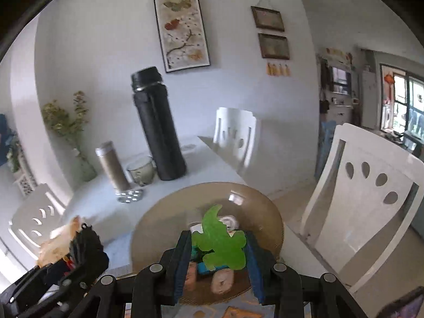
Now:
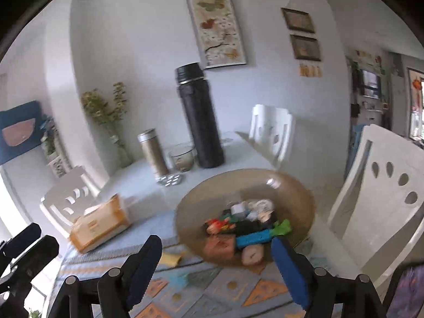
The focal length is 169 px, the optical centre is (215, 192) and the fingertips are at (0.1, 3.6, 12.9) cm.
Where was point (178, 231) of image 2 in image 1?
[134, 258]
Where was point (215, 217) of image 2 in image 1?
[175, 239]
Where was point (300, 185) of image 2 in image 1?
[265, 197]
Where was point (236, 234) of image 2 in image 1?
[197, 261]
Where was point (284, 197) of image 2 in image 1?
[249, 212]
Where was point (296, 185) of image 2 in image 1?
[261, 199]
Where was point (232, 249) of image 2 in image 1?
[194, 279]
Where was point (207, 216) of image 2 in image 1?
[167, 238]
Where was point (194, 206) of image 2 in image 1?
[153, 227]
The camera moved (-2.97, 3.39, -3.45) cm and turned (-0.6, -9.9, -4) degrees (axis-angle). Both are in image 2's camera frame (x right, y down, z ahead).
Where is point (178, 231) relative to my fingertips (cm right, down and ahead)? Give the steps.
Same point in image 1: (134, 258)
Lens distortion: too large to triangulate
Depth by eye ≈ 29.8 cm
Right of the camera ≈ -6.7 cm
Down from the camera ≈ 7.1 cm
Offset = (right, down, depth) - fingertips = (-6.7, 7.1, 29.8) - (0.1, 3.6, 12.9) = (-6.8, 3.5, 16.9) cm
Between the fingers? no
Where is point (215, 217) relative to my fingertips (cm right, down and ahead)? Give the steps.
Same point in image 1: (175, 239)
Lens distortion: too large to triangulate
Depth by eye ≈ 38.7 cm
Right of the camera = (x - centre x) × depth / focal length = (215 - 215) × 38.7 / 169 = 0.0 cm
Down from the camera = (y - centre y) × depth / focal length = (217 - 192) × 38.7 / 169 = 5.7 cm
Offset = (right, down, depth) - fingertips = (0.0, 5.7, 38.7) - (0.1, 3.6, 12.9) = (-0.1, 2.1, 25.8) cm
Between the fingers? no
